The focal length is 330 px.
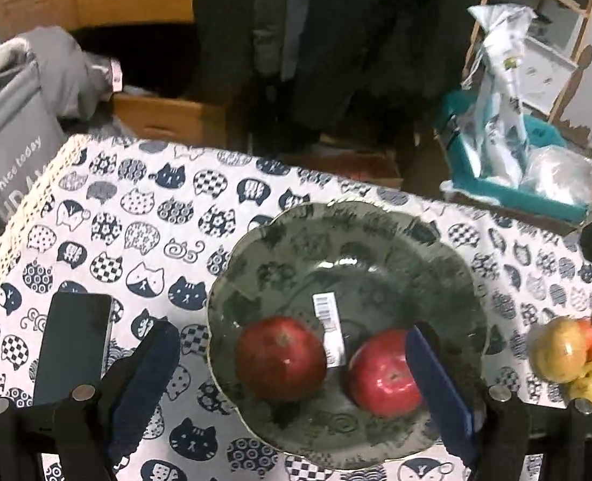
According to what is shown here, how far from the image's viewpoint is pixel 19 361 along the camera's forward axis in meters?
0.232

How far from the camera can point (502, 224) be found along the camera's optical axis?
1.223 feet

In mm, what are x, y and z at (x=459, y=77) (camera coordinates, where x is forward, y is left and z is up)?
(490, -297, 291)

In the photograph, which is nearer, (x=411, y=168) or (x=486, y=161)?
(x=486, y=161)

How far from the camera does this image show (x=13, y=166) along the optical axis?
1.065ft

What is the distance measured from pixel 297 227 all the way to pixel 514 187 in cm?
43.9

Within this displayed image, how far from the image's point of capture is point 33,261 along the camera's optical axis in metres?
0.286

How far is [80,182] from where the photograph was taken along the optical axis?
1.132 ft

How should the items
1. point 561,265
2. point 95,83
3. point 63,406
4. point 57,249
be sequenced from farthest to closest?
point 95,83
point 561,265
point 57,249
point 63,406

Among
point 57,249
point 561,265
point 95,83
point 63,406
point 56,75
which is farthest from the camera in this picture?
point 95,83

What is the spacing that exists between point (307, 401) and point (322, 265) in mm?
140

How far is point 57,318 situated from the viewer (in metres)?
0.263

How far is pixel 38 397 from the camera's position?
21.1 cm

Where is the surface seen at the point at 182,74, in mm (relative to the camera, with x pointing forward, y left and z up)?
(759, 299, 438)

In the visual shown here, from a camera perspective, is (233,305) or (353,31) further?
(353,31)

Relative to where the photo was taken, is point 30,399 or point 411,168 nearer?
point 30,399

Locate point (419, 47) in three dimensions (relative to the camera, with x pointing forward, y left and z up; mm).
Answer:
(479, -218, 336)

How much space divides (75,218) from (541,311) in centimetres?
58.1

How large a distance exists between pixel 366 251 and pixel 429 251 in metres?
0.069

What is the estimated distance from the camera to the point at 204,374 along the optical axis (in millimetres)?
272

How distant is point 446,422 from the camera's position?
0.073 metres

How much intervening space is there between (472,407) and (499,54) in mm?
531

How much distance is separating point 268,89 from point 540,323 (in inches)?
22.47
